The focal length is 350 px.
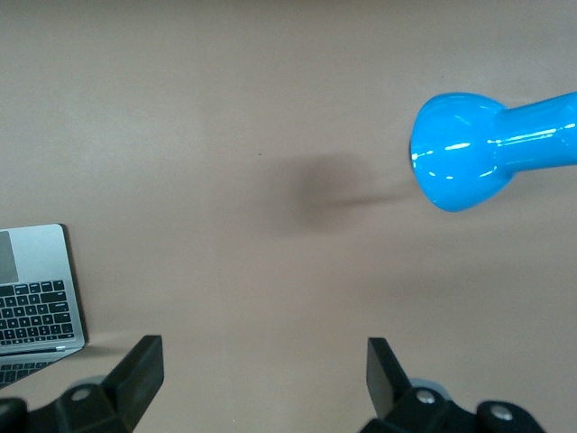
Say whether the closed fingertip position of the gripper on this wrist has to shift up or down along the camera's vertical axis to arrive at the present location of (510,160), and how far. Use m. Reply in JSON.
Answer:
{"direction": "up", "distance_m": 0.108}

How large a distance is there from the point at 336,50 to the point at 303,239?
301 millimetres

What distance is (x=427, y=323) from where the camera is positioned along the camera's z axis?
59.8 centimetres

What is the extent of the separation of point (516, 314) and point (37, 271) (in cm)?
80.6

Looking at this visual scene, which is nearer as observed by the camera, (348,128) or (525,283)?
(348,128)

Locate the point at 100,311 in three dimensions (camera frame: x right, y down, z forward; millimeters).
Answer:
(-318, 157, 579)

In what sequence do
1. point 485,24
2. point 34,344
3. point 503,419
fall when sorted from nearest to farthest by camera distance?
1. point 503,419
2. point 485,24
3. point 34,344

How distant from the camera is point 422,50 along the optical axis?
540 mm

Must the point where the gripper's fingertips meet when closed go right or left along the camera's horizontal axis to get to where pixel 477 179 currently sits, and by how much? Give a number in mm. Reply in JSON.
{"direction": "right", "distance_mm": 180}

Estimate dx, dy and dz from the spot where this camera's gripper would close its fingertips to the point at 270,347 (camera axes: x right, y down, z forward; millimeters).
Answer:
(-23, 162, 432)

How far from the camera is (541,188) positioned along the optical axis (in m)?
0.572

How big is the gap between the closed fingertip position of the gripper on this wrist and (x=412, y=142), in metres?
0.257

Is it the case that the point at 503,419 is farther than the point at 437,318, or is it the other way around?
the point at 437,318

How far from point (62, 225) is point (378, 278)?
524 millimetres

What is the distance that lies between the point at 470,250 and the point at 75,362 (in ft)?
2.284

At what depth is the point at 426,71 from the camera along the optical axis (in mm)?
544

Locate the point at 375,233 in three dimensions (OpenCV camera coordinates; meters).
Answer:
(0.140, 0.025, 0.575)

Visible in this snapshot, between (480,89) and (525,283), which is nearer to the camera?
(480,89)

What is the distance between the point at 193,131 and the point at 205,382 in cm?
42.5

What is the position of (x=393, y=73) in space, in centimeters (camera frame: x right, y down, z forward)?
(16.1, -22.6, 54.4)

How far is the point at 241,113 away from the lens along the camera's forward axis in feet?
1.789

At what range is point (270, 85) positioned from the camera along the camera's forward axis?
0.541 meters

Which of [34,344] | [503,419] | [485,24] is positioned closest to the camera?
[503,419]

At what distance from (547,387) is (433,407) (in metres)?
0.712

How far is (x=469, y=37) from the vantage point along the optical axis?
539 millimetres

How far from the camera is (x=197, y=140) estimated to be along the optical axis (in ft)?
1.802

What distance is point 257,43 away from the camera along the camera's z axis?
0.533 meters
